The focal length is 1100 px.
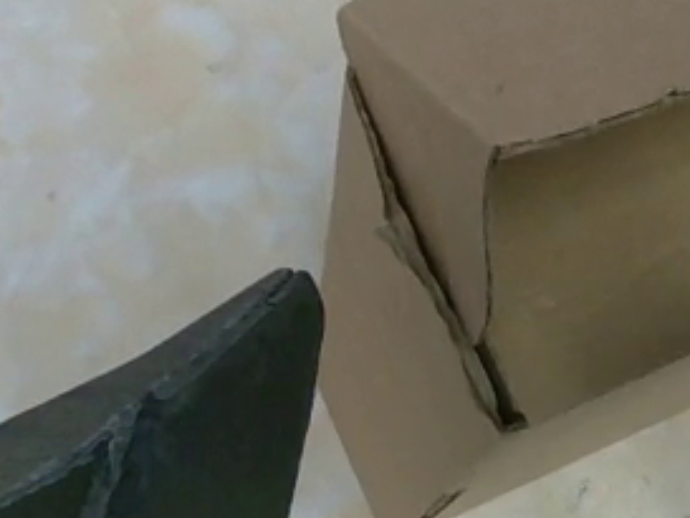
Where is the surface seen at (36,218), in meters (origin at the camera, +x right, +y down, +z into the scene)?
(-0.088, -0.013, 0.348)

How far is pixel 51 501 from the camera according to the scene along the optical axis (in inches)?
3.31

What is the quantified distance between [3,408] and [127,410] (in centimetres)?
24.2

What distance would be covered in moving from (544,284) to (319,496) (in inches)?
7.19

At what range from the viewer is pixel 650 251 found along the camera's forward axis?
0.160 metres

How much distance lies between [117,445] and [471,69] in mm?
70

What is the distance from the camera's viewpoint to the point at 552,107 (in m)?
0.131

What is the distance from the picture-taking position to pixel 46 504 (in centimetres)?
8.4

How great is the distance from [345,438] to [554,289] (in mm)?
169

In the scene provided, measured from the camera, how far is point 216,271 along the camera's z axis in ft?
1.131

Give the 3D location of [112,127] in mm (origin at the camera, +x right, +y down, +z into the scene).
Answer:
(-69, -42, 358)

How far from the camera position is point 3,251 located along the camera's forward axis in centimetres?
34.4

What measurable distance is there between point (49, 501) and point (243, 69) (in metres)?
0.295

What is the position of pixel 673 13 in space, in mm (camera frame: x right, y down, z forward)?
(45, -34, 143)

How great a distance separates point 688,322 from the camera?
0.159 metres

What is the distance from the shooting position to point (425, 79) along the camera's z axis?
14.1 cm

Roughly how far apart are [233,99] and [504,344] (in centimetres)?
22.5

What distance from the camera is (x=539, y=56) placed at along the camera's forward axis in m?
0.141
